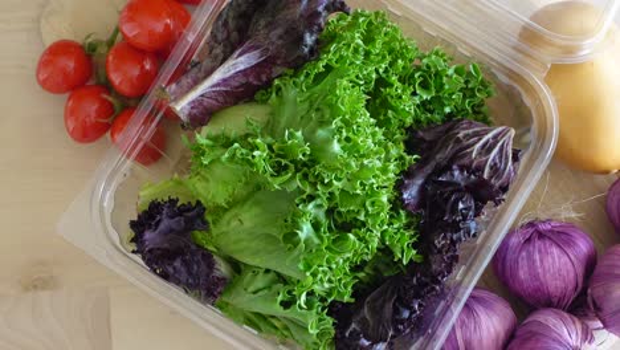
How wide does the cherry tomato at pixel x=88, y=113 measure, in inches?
0.9 in.
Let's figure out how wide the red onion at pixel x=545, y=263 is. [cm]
5.0 cm.
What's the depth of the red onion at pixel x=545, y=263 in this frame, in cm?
56.1 cm.
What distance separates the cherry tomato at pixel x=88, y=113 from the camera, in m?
0.585 m.
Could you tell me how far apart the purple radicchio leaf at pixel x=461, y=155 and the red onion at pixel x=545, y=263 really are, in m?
0.083 m.
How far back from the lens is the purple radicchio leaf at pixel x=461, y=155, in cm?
51.7 cm.
